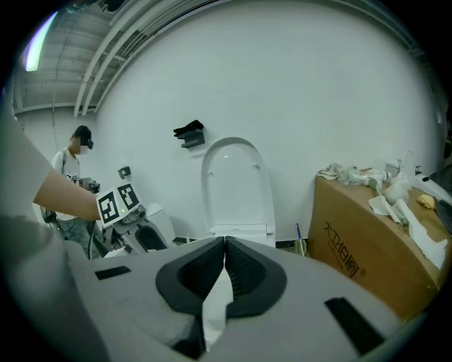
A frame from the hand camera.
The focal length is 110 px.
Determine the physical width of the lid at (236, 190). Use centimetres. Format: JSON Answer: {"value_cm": 36.7}
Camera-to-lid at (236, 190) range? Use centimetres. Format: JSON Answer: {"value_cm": 56.6}
